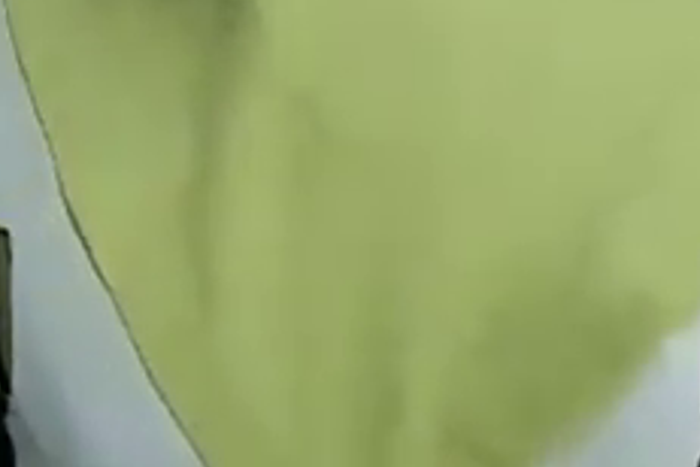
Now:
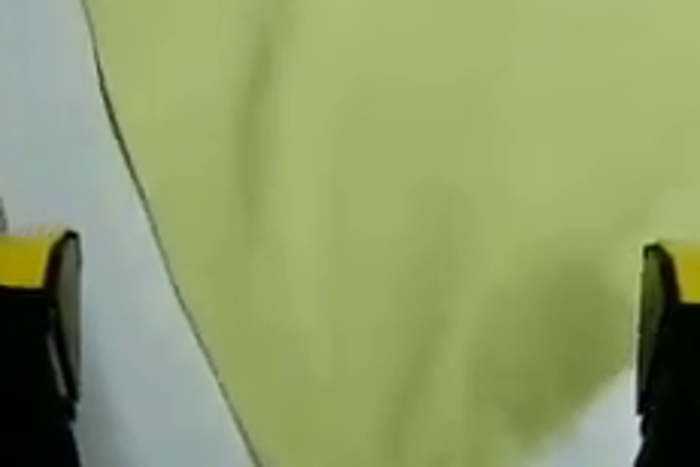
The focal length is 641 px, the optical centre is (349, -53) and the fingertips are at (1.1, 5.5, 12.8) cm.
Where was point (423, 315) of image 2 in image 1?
[389, 362]
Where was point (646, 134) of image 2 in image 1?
[585, 170]
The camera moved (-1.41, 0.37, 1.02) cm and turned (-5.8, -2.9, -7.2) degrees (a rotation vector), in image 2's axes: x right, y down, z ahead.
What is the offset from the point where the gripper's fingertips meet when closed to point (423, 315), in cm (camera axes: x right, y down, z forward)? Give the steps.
Match in image 1: (389, 362)
Lens distortion: too large to triangulate
Depth by eye ≈ 12.7 cm
Right of the camera ≈ 1.7 cm
Down from the camera ≈ 8.3 cm
From the fingertips = (right, down, depth) − fingertips = (1.7, 8.3, 12.7) − (1.1, 5.5, 12.8) = (0.6, 2.8, -0.1) cm
Between the fingers? no
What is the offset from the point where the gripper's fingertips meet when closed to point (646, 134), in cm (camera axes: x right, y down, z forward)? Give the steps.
Match in image 1: (585, 170)
Lens distortion: too large to triangulate
Depth by eye ≈ 15.0 cm
Right of the camera ≈ 7.8 cm
Down from the camera ≈ 4.9 cm
From the fingertips = (right, down, depth) − fingertips = (7.8, 4.9, 15.0) − (1.1, 5.5, 12.8) = (6.7, -0.6, 2.2) cm
Between the fingers? no
